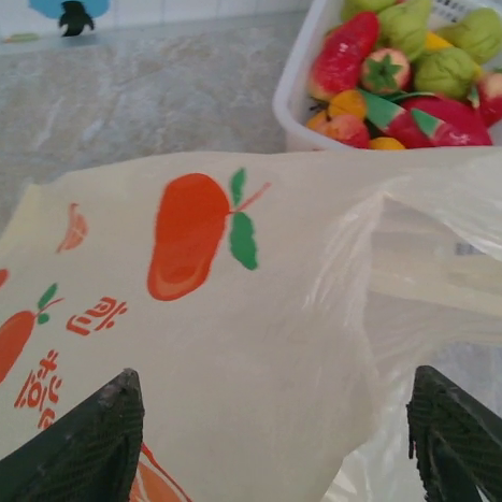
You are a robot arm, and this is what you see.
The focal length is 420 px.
From the wrist camera's view, which side of the fruit located at (385, 74) faces toward the gripper: right or left?

Left.

From the camera's point of view, which way should the gripper move to get away from the fruit located at (385, 74), left or right?

Left.

